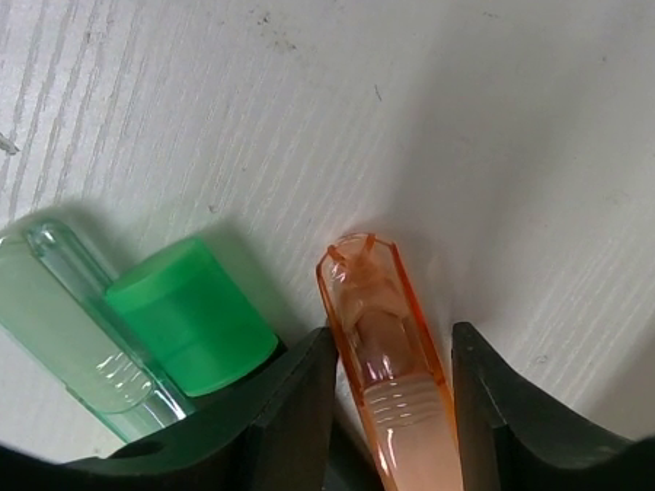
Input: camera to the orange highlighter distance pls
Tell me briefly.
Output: Around 5.4 inches.
